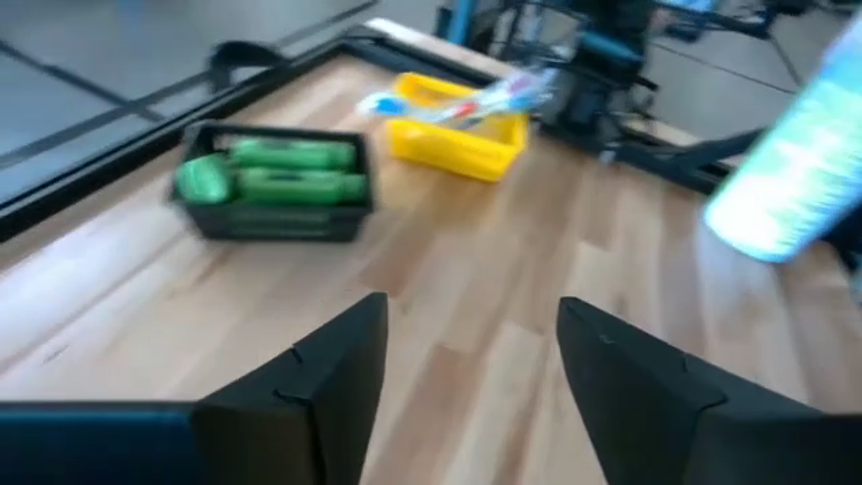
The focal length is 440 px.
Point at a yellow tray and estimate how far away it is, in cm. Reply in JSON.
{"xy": [477, 152], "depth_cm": 46.9}
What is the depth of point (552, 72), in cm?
54.2
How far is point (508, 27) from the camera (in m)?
2.43
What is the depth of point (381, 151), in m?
0.50
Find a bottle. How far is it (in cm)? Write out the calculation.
Pixel: (274, 187)
Edges: (238, 185), (366, 188)
Apparent span = sqrt((366 - 238)**2 + (188 - 185)**2) = 128 px
Real span ~ 10.3 cm
Distance = focal length * real span / apparent span = 440 * 10.3 / 128 = 35.4 cm
